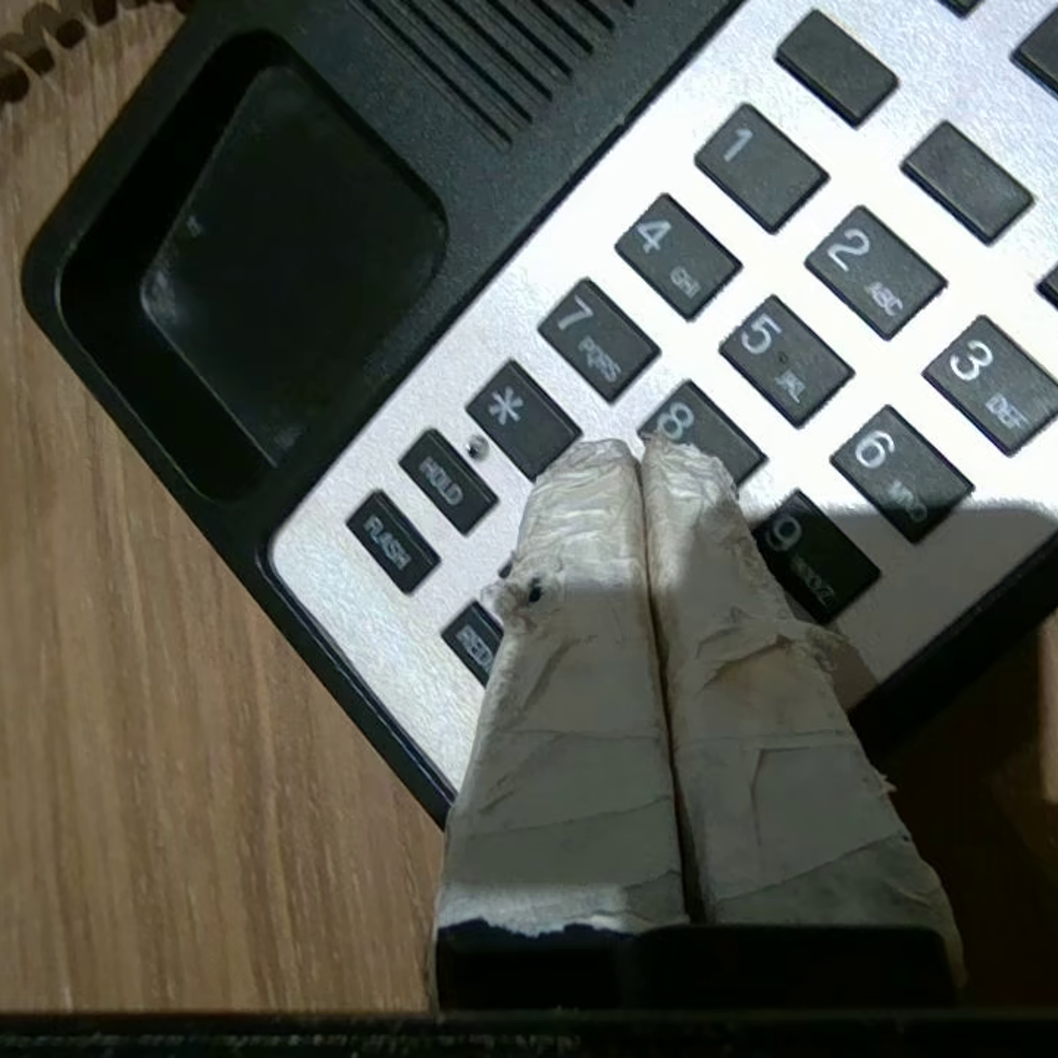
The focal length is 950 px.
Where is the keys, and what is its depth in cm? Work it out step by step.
Position in the image: (788, 354)
Edges: (745, 320), (825, 400)
Span in the image = sqrt((825 - 745)^2 + (400 - 320)^2) = 113 px
Physical span: about 1.4 cm
Depth = focal length * physical span / span in the image = 950 * 1.4 / 113 = 11.8 cm
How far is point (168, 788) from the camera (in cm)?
18.5
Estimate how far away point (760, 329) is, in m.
0.12
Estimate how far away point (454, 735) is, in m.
0.14
